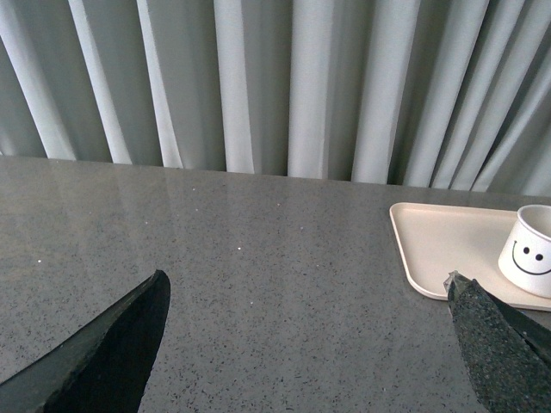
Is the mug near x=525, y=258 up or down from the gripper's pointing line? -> down
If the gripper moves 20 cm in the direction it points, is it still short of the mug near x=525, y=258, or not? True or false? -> true
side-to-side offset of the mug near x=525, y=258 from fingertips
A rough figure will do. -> 30 cm to the right
